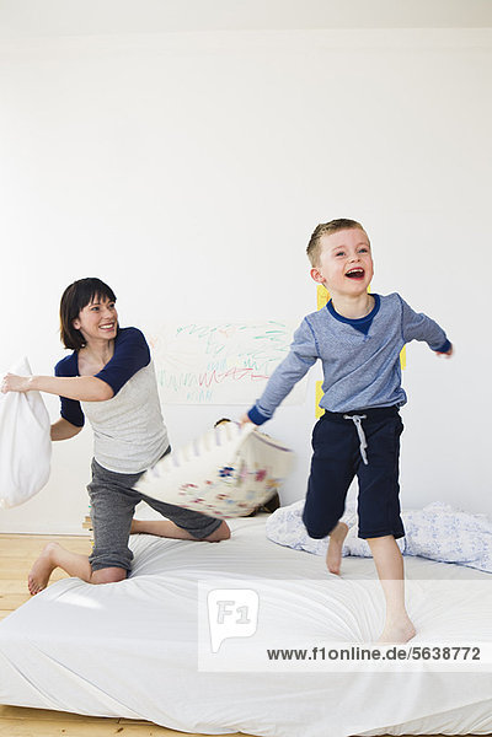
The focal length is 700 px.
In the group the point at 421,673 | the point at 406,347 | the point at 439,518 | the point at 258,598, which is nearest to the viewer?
the point at 421,673

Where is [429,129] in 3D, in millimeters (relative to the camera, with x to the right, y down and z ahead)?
(857, -1115, 3246)

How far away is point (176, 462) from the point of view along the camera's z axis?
1.75 meters

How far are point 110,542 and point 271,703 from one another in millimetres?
754

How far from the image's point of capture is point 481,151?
3.23 meters

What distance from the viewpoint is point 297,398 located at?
131 inches

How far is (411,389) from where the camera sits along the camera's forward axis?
10.7 ft

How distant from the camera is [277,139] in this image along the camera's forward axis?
330 centimetres

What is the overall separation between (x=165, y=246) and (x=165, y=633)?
2138mm

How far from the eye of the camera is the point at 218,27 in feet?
10.7

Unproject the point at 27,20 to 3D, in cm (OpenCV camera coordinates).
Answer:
(-100, -160, 319)

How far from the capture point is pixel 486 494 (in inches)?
129

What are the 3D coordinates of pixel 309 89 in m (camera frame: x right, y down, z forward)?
(0.30, -1.32, 3.29)

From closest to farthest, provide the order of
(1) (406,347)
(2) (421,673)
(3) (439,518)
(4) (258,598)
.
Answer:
(2) (421,673)
(4) (258,598)
(3) (439,518)
(1) (406,347)

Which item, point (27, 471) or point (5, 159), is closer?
point (27, 471)

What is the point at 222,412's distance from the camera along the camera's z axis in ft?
10.9

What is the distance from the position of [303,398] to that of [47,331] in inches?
50.7

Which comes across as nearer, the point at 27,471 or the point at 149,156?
the point at 27,471

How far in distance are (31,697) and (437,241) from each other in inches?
100

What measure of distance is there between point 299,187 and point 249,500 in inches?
76.2

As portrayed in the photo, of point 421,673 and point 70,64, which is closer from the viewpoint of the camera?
point 421,673

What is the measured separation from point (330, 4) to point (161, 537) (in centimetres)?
234

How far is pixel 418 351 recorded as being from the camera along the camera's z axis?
3.25 metres
